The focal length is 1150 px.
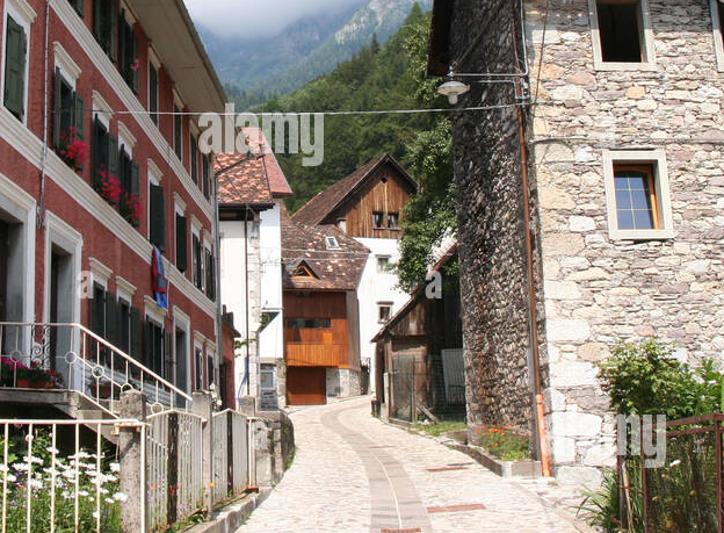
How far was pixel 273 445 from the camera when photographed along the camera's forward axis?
738 inches

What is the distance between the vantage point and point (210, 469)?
12.5m

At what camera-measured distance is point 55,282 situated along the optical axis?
17765mm

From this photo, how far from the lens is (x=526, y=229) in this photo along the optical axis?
20.2 metres

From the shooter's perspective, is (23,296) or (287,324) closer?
(23,296)

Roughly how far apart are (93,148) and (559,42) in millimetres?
8403

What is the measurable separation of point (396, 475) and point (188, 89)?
1276 cm

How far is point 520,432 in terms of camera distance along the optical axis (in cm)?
2081

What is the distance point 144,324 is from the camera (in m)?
23.5

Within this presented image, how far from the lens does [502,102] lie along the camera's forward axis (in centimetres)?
2156

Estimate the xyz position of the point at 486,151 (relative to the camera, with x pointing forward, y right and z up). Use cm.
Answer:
(2339, 250, 233)

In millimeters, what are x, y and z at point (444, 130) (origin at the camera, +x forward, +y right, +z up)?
(37324, 2658, 4401)

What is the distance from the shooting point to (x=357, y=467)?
22.5 meters

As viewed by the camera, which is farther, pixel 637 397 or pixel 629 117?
pixel 629 117

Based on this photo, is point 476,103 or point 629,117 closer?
point 629,117

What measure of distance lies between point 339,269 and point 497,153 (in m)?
33.4

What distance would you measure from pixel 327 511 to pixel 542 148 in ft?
25.5

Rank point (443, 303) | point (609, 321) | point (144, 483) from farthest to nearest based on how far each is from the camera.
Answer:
point (443, 303), point (609, 321), point (144, 483)

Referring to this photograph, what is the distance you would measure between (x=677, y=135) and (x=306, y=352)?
35.4m

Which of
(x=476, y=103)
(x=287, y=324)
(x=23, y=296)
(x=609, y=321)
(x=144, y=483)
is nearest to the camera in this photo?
(x=144, y=483)

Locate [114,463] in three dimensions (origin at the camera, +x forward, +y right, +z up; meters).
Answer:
(10.00, -2.16, -1.72)

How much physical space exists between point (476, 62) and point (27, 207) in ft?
36.9

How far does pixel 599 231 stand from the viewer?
19933 millimetres
